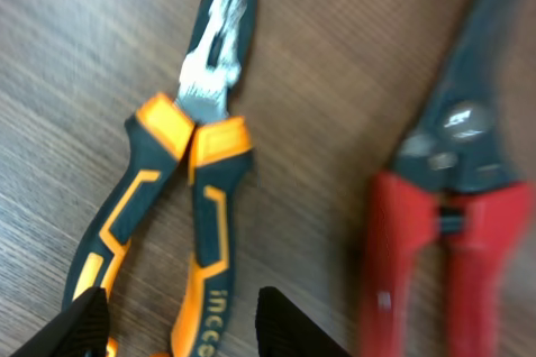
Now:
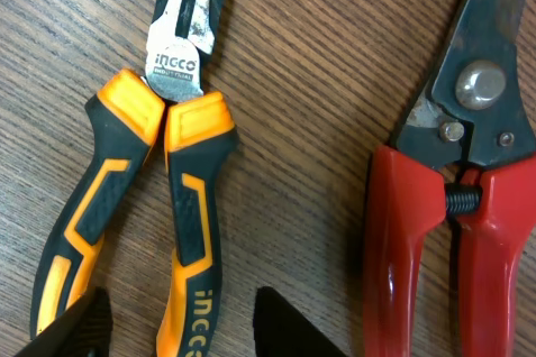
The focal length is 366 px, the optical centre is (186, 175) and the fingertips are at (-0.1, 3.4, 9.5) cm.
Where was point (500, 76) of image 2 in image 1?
[488, 115]
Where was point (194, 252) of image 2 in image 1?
[212, 255]
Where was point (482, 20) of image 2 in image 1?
[469, 68]
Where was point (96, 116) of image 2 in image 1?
[134, 132]
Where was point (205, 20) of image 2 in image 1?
[232, 56]
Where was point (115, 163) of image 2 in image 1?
[147, 174]
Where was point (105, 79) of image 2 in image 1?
[140, 100]
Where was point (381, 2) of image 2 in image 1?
[382, 48]
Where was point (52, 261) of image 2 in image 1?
[86, 257]
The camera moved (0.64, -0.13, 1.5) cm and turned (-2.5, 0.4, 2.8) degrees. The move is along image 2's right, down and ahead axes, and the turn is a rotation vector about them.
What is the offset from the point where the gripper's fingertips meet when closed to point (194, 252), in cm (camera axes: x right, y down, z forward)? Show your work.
In image 1: (212, 255)
Lens distortion: small
Without the rotation = (212, 255) rotated by (2.5, -0.4, -2.8) degrees = (213, 237)
Parallax in x = 213 - 194 = 19 px
Pixels from centre = 213 - 186 = 27 px
Depth = (focal length * move right - pixels from centre * move ahead) / parallax = (366 * 0.64 - 27 * 1.5) / 19 = (234.24 - 40.5) / 19 = 193.74 / 19 = 10.2 cm
Right of the camera = (x - centre x) * depth / focal length = (194 - 186) * 10.2 / 366 = 0.2 cm
Down from the camera = (y - centre y) * depth / focal length = (252 - 175) * 10.2 / 366 = 2.1 cm
Offset = (right, down, depth) - fingertips = (0.2, 2.1, 10.2) - (-0.1, 3.4, 9.5) = (0.3, -1.3, 0.7) cm
If I closed now, would that point be between the fingertips? maybe
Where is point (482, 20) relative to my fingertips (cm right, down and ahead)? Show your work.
In image 1: (469, 68)
Lens distortion: small
Without the rotation = (469, 68) rotated by (2.5, -0.4, -2.8) degrees = (463, 37)
Parallax in x = 463 - 482 = -19 px
Pixels from centre = 463 - 186 = 277 px
Depth = (focal length * move right - pixels from centre * move ahead) / parallax = (366 * 0.64 - 277 * 1.5) / (-19) = (234.24 - 415.5) / (-19) = -181.26 / (-19) = 9.5 cm
Right of the camera ~ 7.8 cm
Down from the camera ~ -4.1 cm
Offset = (right, down, depth) - fingertips = (7.8, -4.1, 9.5) - (-0.1, 3.4, 9.5) = (7.9, -7.5, 0.0) cm
If I closed now, would that point be between the fingertips? no
